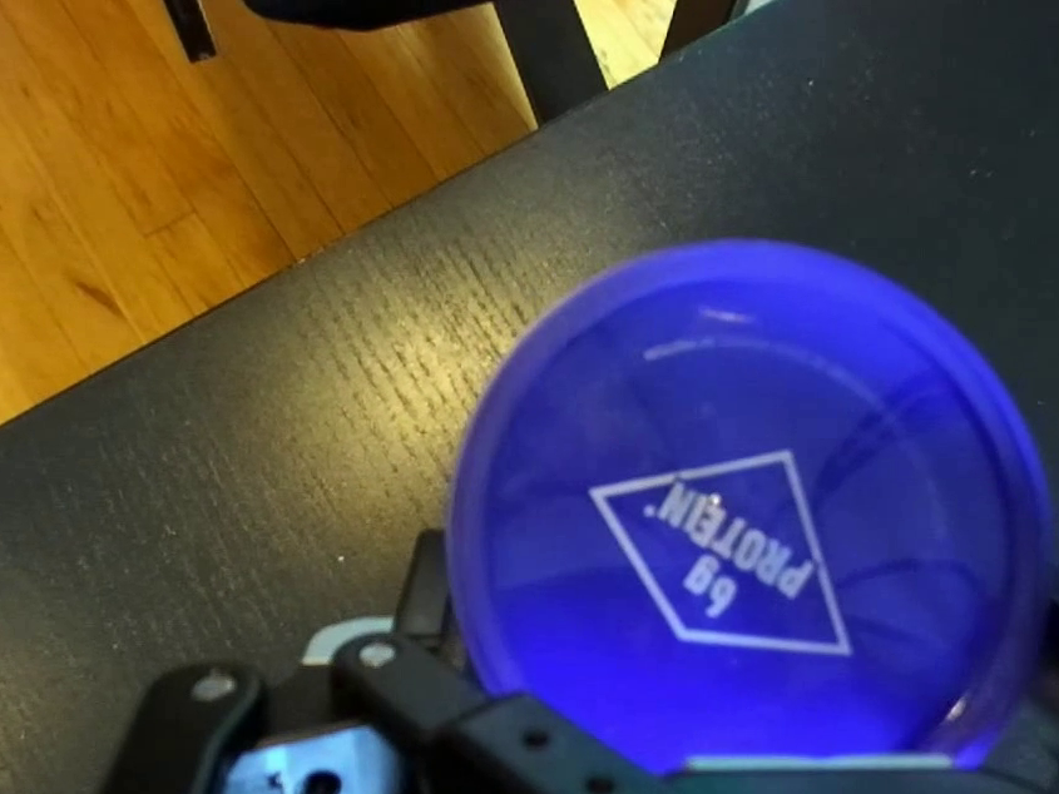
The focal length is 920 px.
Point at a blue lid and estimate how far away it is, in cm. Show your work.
Location: (748, 412)
Endpoints: (450, 513), (1048, 498)
Span in the image = √((1048 − 450)² + (513 − 498)²) = 598 px
Real span ≈ 9.0 cm
Depth = focal length × real span / span in the image = 920 × 9.0 / 598 = 13.8 cm
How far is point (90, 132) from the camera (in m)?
1.011
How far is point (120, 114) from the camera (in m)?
1.018
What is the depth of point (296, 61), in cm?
104.8
